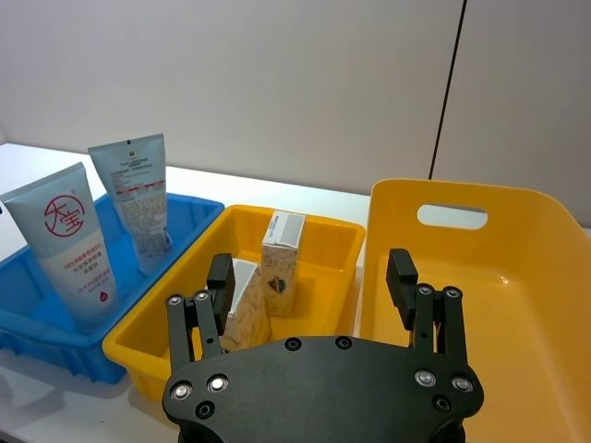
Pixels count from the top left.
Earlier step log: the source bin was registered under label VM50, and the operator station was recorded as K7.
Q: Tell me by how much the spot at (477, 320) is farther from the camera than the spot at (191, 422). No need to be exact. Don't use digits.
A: Two hundred ninety-seven millimetres
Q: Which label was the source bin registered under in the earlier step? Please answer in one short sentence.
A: The source bin was registered under label VM50.
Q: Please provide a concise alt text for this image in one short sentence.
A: A black robotic gripper is positioned before blue and yellow bins holding tubes and small boxes.
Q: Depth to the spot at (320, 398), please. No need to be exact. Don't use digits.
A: One hundred three millimetres
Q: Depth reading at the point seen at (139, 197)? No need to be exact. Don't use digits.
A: Three hundred eighty-nine millimetres
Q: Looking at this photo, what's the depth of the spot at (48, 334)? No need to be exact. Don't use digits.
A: Three hundred four millimetres
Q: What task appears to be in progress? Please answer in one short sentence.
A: A gripper appears to be picking or sorting packaged items among plastic bins.
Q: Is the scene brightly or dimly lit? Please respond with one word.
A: Brightly
